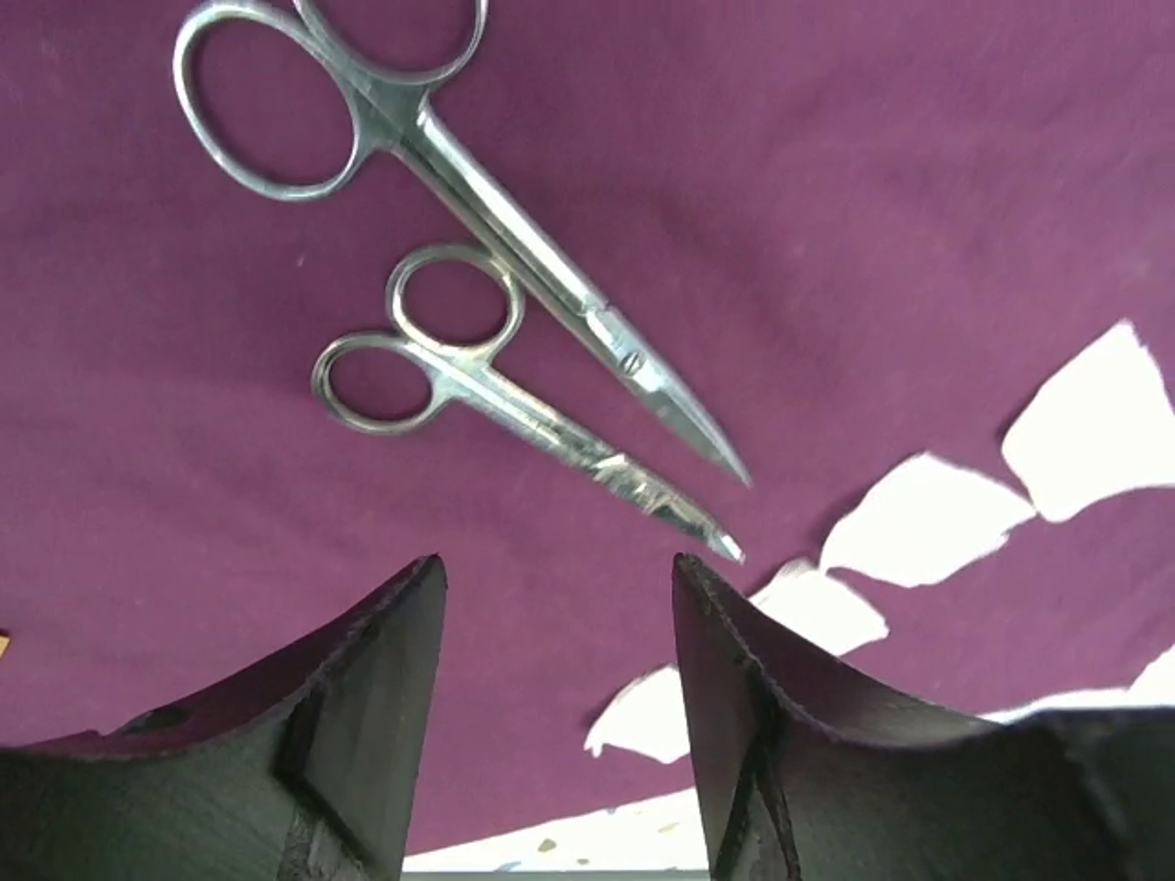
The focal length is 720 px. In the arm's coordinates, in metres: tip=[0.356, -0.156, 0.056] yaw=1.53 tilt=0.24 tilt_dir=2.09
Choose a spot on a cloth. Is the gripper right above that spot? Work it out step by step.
Cloth: pixel (867, 215)
Spot straight below the gripper: (532, 444)
Error right in the image ~ 0.076 m
Error up in the image ~ 0.053 m
Image right, in the arm's axes = (cos(yaw), sin(yaw)) = (cos(1.53), sin(1.53)) = (0.041, 0.999)
Image up, in the arm's axes = (-sin(yaw), cos(yaw)) = (-0.999, 0.041)
Move = error right * image right + error up * image up = 0.076 * (0.041, 0.999) + 0.053 * (-0.999, 0.041) = (-0.050, 0.078) m
Target = tip + move = (0.356, -0.156) + (-0.050, 0.078) = (0.306, -0.078) m
Length of the move = sqrt((-0.050)**2 + 0.078**2) = 0.093 m
Lined up (within 0.02 m)? 0.093 >= 0.02, so no
